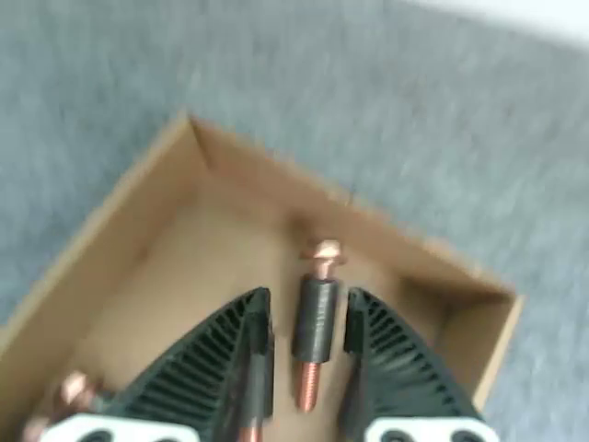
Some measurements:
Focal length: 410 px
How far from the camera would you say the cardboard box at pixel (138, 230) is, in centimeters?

18.0 cm

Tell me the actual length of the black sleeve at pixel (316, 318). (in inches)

1.4 in

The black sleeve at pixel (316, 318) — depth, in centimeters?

18.0 cm

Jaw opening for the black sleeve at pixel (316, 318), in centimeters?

1.6 cm

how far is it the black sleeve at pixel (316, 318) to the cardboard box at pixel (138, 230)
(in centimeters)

8.6 cm

